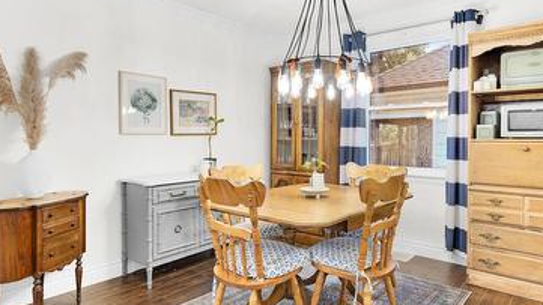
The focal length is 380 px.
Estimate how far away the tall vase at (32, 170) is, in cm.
258.4
